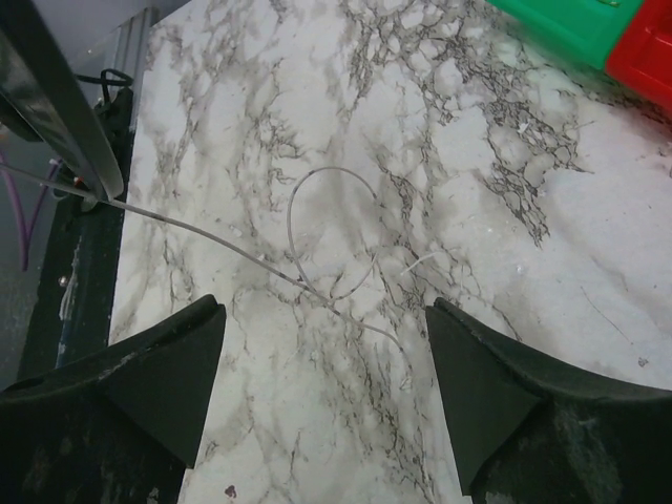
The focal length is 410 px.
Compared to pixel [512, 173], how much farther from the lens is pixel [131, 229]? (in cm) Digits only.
17
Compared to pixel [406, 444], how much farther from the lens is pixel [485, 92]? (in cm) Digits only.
7
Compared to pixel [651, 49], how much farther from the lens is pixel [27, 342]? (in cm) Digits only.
22
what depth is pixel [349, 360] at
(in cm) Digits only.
28
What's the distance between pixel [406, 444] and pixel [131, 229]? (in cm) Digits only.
36
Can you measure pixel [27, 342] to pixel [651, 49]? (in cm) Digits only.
59
